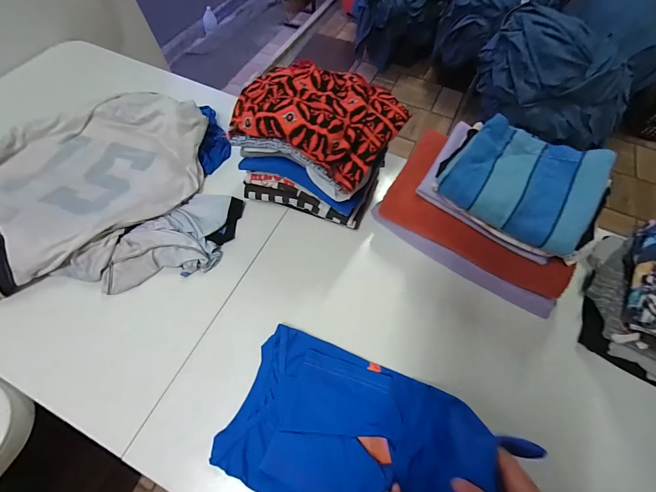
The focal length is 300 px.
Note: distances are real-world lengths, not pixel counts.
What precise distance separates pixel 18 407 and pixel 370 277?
603mm

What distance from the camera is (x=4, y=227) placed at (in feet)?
1.72

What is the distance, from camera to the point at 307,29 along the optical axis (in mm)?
2337

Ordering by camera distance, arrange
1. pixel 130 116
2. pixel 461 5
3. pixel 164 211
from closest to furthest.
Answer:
pixel 164 211
pixel 130 116
pixel 461 5

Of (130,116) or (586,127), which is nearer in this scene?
(130,116)

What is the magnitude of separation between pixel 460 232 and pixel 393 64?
1.89 metres

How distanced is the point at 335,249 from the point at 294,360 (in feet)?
0.73

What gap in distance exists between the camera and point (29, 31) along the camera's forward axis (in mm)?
913

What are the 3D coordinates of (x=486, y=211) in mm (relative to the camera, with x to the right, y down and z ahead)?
(243, -53, 456)

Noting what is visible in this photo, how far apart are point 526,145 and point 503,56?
111.0cm

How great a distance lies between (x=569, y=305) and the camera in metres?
0.55

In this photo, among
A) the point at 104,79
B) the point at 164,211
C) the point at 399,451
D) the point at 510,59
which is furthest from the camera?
the point at 510,59

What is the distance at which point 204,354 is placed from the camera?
1.650 ft

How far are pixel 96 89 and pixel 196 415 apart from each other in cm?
99.0

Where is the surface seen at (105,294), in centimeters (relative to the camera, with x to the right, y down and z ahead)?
(-40.2, 8.7, 53.7)

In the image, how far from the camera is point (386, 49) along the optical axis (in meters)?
1.84

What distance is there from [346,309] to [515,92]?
1.34 metres

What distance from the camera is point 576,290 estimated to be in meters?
0.57

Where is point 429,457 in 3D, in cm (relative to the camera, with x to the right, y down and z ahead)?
(14.0, 29.3, 41.1)

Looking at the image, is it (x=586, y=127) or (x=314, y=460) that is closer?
(x=314, y=460)

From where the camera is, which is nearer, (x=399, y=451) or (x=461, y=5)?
(x=399, y=451)

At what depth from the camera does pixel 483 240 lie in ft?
1.69

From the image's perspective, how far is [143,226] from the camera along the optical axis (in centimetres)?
58.3
